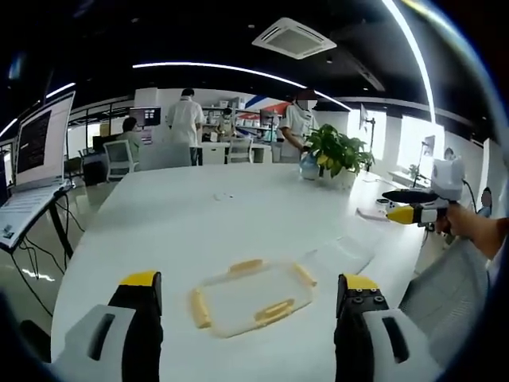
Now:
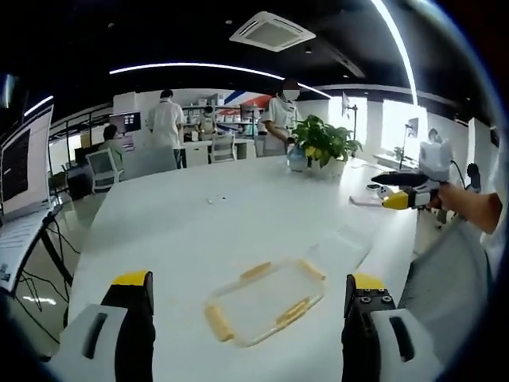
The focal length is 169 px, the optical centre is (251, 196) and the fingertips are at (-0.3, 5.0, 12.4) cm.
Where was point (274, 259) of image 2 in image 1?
[267, 258]
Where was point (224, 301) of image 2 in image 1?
[209, 290]
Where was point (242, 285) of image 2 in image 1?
[230, 278]
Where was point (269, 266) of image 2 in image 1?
[260, 263]
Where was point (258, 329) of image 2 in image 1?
[237, 323]
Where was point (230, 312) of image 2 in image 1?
[213, 301]
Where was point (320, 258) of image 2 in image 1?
[316, 264]
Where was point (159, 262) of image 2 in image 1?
[158, 248]
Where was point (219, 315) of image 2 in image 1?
[200, 302]
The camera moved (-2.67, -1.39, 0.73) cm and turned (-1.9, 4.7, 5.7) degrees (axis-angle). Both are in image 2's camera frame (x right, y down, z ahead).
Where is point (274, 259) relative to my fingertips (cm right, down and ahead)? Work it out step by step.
In image 1: (267, 258)
Lens distortion: small
With the camera's turn undone = (267, 258) rotated by (1.9, -4.7, -5.7) degrees = (259, 250)
Disparity in x = 259 - 274 = -15 px
Pixels from centre = 259 - 251 = 8 px
Depth = (focal length * move right - pixels from centre * move ahead) / disparity = (169 * (-2.67) - 8 * 0.73) / (-15) = (-451.23 - 5.84) / (-15) = -457.07 / (-15) = 30.5 cm
Right of the camera ~ 4.5 cm
Down from the camera ~ 12.1 cm
Offset = (right, down, depth) - fingertips = (4.5, 12.1, 30.5) - (-0.3, 5.0, 12.4) = (4.8, 7.1, 18.1) cm
Is that point where the fingertips would close? no
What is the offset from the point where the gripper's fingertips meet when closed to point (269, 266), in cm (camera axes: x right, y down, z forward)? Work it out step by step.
In image 1: (260, 263)
Lens distortion: small
With the camera's turn undone = (260, 263) rotated by (1.9, -4.7, -5.7) degrees = (252, 256)
Disparity in x = 252 - 269 = -17 px
Pixels from centre = 252 - 251 = 1 px
Depth = (focal length * move right - pixels from centre * move ahead) / disparity = (169 * (-2.67) - 1 * 0.73) / (-17) = (-451.23 - 0.73) / (-17) = -451.96 / (-17) = 26.6 cm
Right of the camera ~ 3.0 cm
Down from the camera ~ 11.7 cm
Offset = (right, down, depth) - fingertips = (3.0, 11.7, 26.6) - (-0.3, 5.0, 12.4) = (3.3, 6.7, 14.2) cm
Is that point where the fingertips would close? no
